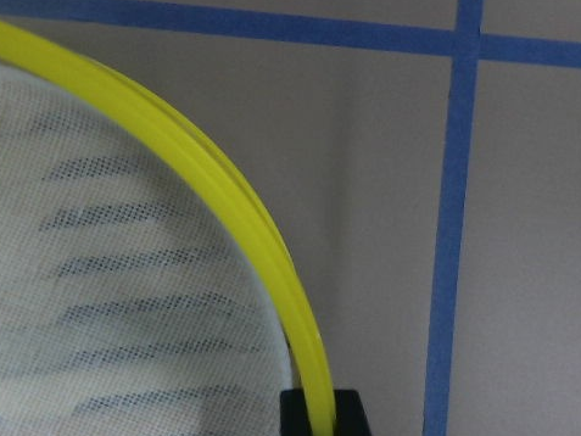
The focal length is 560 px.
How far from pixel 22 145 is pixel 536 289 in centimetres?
19.3

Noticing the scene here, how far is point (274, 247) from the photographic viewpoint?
130mm

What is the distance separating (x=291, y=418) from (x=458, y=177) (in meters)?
0.122

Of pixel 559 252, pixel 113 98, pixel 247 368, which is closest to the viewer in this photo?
pixel 113 98

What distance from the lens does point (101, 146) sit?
0.157 metres

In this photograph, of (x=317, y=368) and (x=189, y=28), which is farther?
(x=189, y=28)

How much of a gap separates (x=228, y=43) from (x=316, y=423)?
13.9cm

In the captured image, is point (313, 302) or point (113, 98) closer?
point (113, 98)

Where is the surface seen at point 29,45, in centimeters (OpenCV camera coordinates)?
(-5.5, -3.6, 11.7)

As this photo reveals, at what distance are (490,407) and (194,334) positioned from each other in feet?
0.431

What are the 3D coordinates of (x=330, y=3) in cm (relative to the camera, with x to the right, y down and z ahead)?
(1.5, -8.1, 21.1)

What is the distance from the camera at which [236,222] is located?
0.127 meters

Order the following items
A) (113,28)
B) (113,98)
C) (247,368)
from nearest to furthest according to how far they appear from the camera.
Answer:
(113,98) < (247,368) < (113,28)

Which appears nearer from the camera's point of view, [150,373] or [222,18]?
[150,373]

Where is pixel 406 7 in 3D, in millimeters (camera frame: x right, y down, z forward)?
(44, -80, 213)

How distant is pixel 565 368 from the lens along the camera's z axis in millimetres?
230

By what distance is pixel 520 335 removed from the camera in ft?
0.745

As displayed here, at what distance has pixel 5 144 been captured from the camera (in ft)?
0.514

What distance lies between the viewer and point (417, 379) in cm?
22.5

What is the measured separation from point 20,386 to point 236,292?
2.91 inches

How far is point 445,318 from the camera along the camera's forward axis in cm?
22.4

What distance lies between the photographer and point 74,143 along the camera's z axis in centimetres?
15.7

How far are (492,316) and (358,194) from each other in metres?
0.073
